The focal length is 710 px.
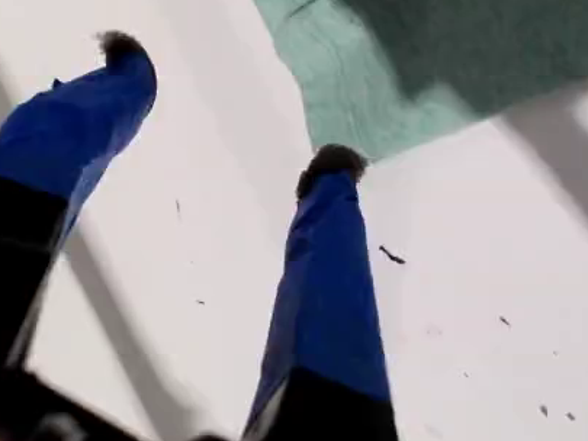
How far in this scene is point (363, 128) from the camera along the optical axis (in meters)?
0.245

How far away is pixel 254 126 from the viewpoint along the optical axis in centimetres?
27.3

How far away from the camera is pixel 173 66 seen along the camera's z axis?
0.920ft

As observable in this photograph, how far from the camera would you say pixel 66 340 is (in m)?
0.433

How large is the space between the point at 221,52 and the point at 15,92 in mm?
136

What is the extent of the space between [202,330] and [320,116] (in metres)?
0.145

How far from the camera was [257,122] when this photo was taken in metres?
0.271

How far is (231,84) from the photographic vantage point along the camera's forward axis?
26.9cm

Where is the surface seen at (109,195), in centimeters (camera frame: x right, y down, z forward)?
(-8.9, -1.2, 34.3)

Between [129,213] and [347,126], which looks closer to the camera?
[347,126]

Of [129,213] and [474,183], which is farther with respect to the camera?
[129,213]

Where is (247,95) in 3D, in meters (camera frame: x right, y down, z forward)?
(-0.018, -0.047, 0.268)

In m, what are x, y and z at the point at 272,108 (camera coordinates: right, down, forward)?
(-0.008, -0.042, 0.265)

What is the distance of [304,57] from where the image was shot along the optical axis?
0.805 ft

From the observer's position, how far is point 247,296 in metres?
0.321

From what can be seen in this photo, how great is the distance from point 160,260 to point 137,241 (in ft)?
0.051

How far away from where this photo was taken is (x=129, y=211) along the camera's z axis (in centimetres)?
34.0

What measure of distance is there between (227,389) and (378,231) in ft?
0.482

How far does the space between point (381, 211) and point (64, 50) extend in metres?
0.160

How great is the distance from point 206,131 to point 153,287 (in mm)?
106
